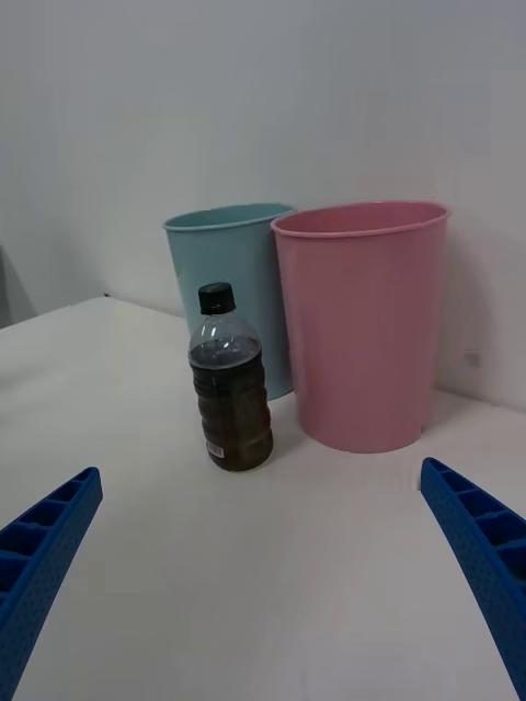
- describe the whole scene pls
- A clear bottle with a black cap and dark liquid stands on a white surface, with a light blue bin behind it and a pink bin to its right. The bins are near a plain pale wall. Two blue gripper fingers stick in from the lower left and right, open and empty.
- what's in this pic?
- A plastic bottle of dark liquid standing in front of a light blue bin and a pink bin on a white surface, with two blue gripper fingers at the edges.
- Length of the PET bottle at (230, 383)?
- Roughly 7.3 in at its longest.
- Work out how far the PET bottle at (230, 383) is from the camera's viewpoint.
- The PET bottle at (230, 383) sits about 15.2 in away.
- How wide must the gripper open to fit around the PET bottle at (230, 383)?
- I'd estimate 2.7 in.
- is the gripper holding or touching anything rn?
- No, nothing.
